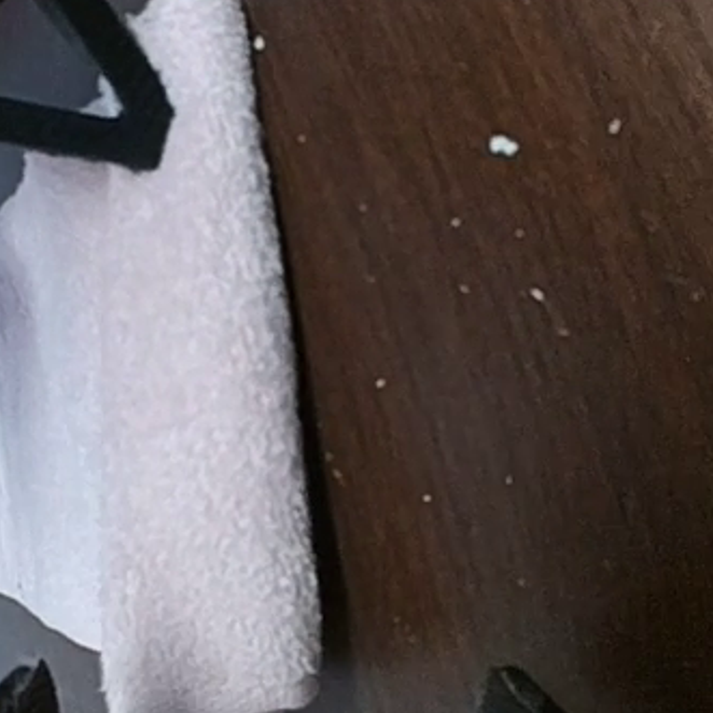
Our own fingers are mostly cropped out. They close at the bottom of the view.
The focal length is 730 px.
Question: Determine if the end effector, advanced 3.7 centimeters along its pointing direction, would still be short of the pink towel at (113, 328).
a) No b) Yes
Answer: b)

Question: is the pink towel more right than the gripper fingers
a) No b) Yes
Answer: a)

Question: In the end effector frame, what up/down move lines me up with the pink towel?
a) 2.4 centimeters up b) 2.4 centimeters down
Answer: a)

